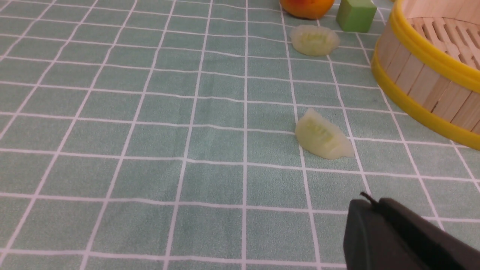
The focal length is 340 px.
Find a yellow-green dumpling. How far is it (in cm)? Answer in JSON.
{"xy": [322, 137], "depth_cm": 29.3}
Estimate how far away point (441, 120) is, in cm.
31.5
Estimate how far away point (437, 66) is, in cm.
30.0
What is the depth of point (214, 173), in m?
0.261
